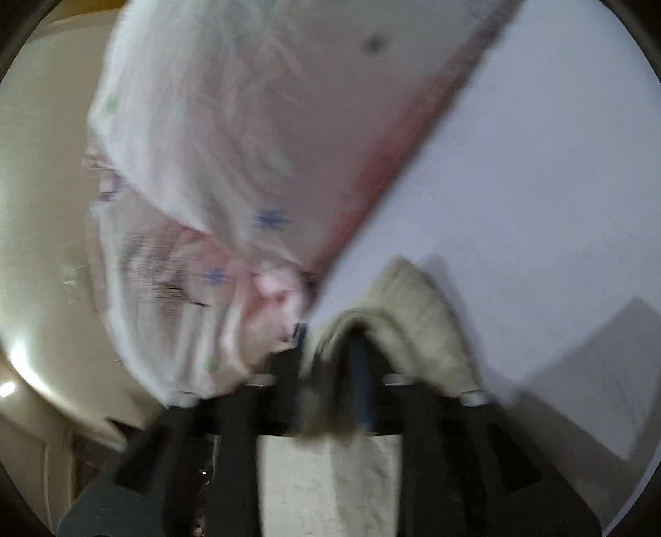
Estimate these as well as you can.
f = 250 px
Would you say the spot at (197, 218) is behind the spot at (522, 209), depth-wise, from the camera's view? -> yes
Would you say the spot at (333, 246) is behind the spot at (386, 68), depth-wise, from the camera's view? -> yes
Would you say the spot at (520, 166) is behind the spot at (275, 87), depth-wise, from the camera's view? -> no
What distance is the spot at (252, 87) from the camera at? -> 11.8 centimetres
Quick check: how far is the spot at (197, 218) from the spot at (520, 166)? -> 24.7 centimetres
